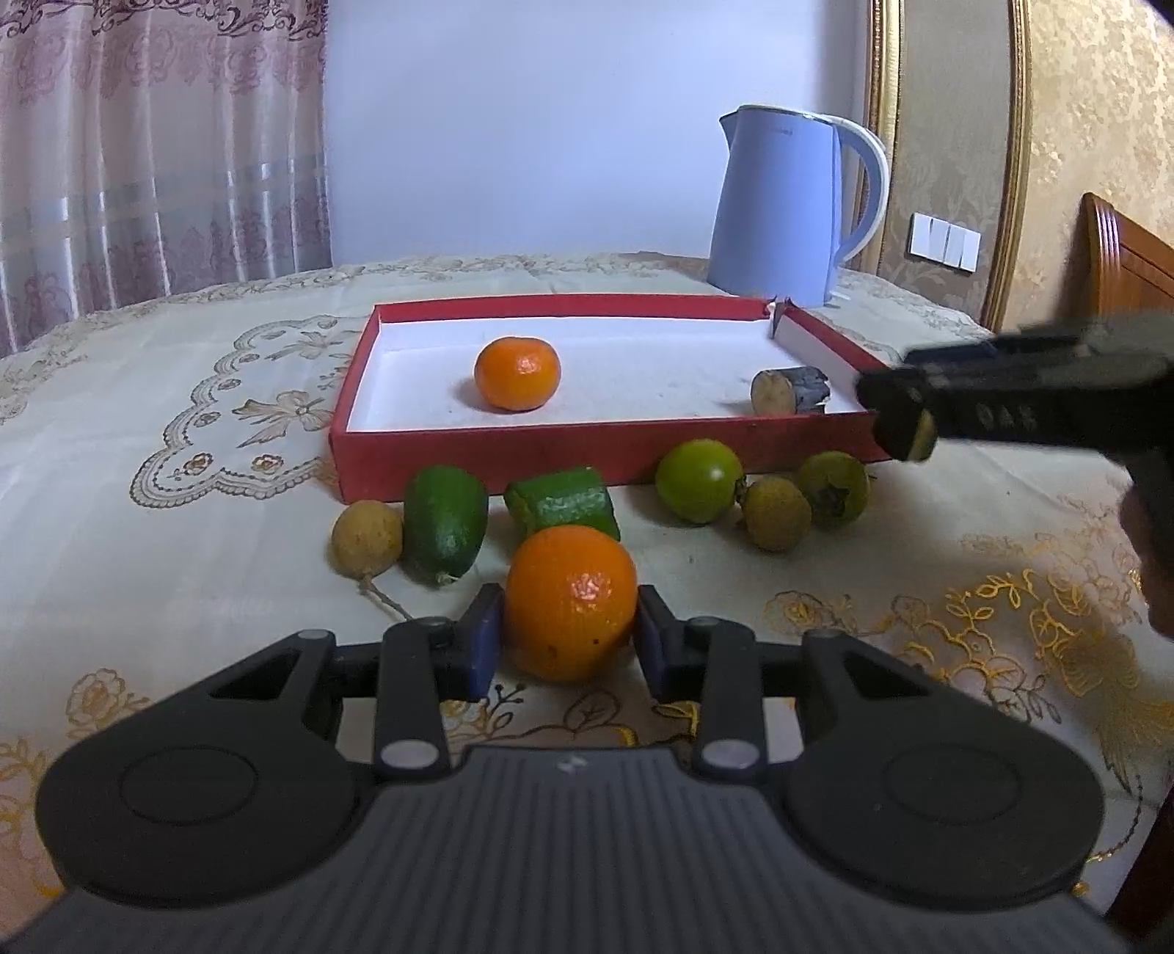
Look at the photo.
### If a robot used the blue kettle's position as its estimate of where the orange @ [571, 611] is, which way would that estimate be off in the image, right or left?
right

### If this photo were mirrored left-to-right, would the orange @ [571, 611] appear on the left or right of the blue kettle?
right

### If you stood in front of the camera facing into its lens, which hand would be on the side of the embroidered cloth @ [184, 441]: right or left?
right

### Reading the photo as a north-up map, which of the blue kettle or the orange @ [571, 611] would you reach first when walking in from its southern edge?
the orange

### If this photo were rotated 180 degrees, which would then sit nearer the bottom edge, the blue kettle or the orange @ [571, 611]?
the blue kettle

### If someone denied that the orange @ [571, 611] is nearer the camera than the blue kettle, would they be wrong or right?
wrong

